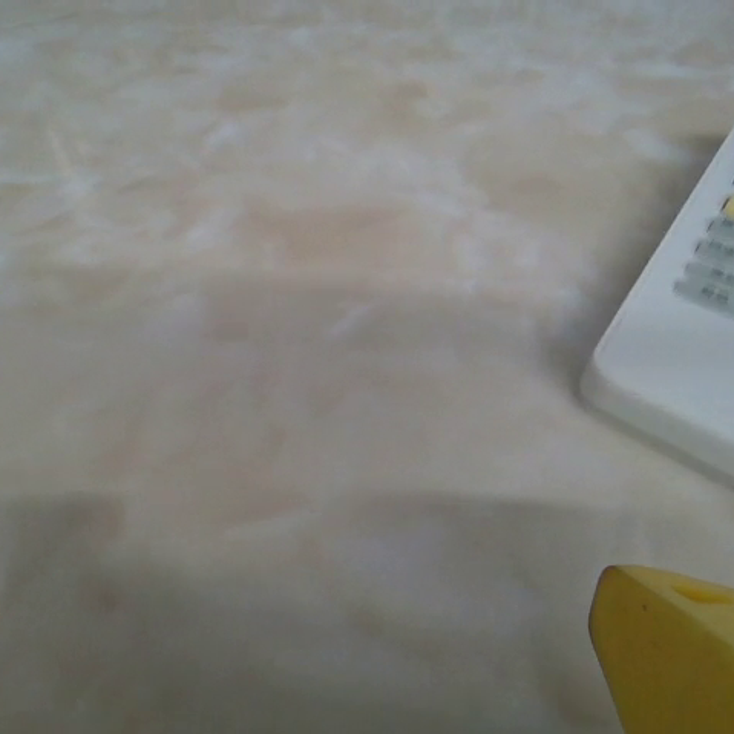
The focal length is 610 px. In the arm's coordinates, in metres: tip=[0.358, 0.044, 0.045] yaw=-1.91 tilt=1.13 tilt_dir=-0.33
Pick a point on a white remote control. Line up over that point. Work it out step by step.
White remote control: pixel (687, 367)
Where the gripper would land: (295, 650)
Error right in the picture ≈ 0.090 m
Error up in the picture ≈ 0.055 m
Picture right, in the arm's axes = (cos(yaw), sin(yaw)) = (cos(-1.91), sin(-1.91)) = (-0.333, -0.943)
Picture up, in the arm's axes = (-sin(yaw), cos(yaw)) = (0.943, -0.333)
Move = error right · picture right + error up · picture up = 0.090 · (-0.333, -0.943) + 0.055 · (0.943, -0.333) = (0.022, -0.103) m
Target = tip + move = (0.358, 0.044) + (0.022, -0.103) = (0.380, -0.059) m
Distance to move = √(0.022² + (-0.103)²) = 0.105 m
Lined up before moving (within 0.02 m)? 0.105 ≥ 0.02, so no
